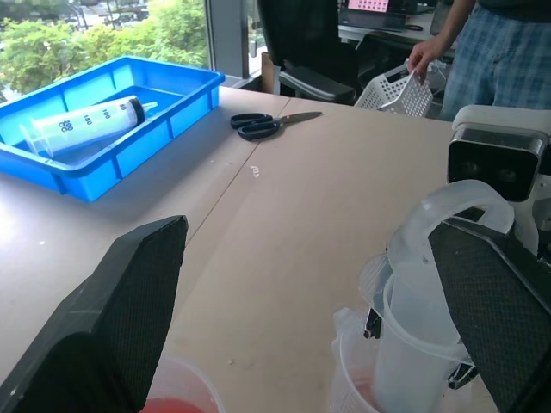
> If I drew a straight line from the white basket @ <400, 86> to pixel <208, 351>, how long would it be? Reply in plain English.
Straight line: 834 mm.
> Taking depth into account, what's the distance between pixel <507, 340> and pixel <417, 89>? Reply in plain English.
Best guess: 928 mm.
> Is pixel <208, 351> further back in the scene than the white basket @ <400, 86>?
No.
> From the camera's point of view, is pixel <507, 340> more than 100 mm away?
No.
